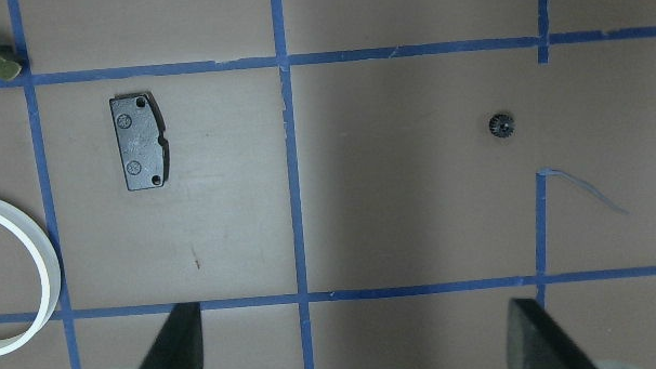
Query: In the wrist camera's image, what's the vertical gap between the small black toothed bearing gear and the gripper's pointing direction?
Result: up 2.9 centimeters
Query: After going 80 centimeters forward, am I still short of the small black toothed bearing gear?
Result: no
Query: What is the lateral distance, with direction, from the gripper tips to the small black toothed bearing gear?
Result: right 16.1 centimeters
